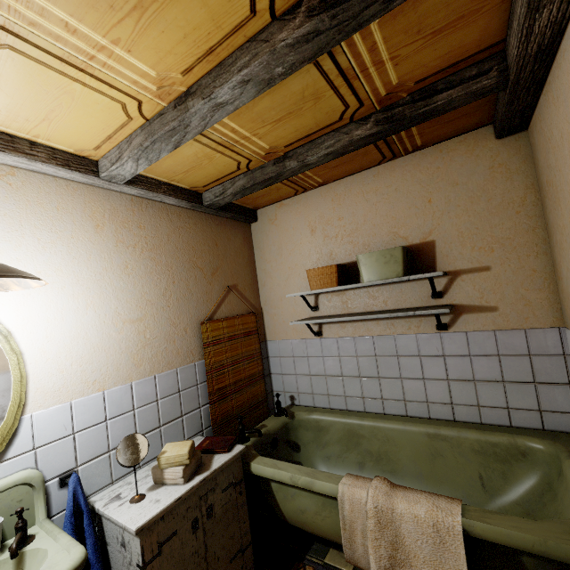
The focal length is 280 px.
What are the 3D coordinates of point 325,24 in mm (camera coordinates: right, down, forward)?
(142, -915, 1001)

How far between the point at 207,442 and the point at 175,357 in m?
0.67

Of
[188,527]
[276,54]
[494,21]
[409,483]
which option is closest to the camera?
[276,54]

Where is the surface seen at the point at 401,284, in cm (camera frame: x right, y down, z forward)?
(97, 0, 239)

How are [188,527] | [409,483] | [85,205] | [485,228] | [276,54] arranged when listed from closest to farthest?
[276,54], [188,527], [85,205], [485,228], [409,483]

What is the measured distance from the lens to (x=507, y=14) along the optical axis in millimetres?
1184

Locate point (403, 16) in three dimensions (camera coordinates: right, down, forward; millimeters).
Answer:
(468, -1065, 1131)

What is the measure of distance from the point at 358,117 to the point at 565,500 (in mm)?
2461

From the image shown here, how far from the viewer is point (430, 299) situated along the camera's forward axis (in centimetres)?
227

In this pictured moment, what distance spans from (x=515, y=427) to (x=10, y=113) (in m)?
3.50

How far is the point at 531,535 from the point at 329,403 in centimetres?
171

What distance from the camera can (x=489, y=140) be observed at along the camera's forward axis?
6.70ft

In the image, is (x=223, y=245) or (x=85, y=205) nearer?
(x=85, y=205)

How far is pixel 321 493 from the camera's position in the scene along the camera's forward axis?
183cm

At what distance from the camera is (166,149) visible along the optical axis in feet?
5.31

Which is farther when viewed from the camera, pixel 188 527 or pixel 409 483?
pixel 409 483

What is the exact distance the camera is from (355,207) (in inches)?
102

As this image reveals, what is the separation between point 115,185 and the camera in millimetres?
1943

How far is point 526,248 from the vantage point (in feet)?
6.38

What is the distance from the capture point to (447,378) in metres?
2.22

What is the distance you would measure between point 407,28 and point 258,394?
2.90m

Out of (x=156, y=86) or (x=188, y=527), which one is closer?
(x=156, y=86)

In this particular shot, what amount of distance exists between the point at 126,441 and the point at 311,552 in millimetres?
1640
